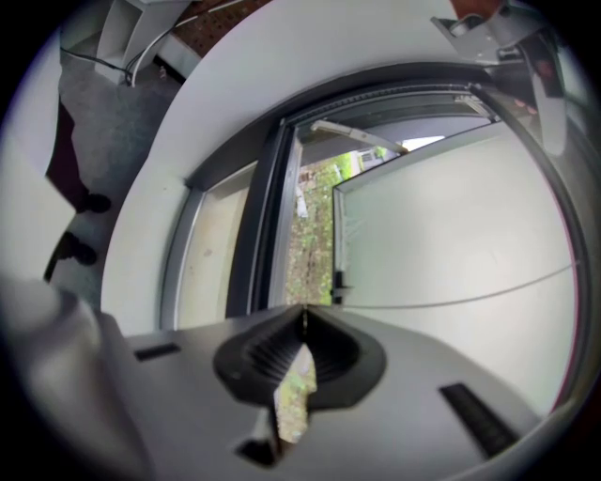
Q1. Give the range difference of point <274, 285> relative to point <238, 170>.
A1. -0.340 meters

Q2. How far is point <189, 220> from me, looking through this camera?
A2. 0.633 meters

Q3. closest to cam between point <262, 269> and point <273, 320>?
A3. Point <273, 320>

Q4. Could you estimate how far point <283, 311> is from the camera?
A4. 0.096 meters

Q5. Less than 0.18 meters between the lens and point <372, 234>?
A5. No

